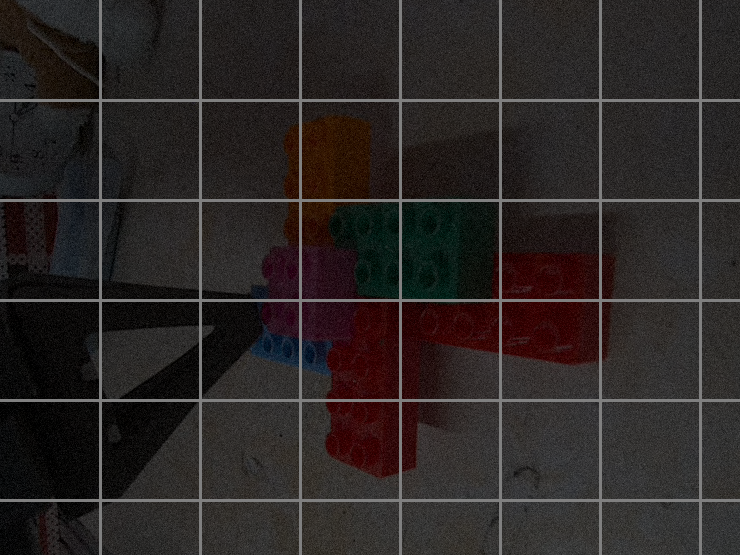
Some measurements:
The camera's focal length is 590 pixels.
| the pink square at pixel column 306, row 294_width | 3.5 centimeters |
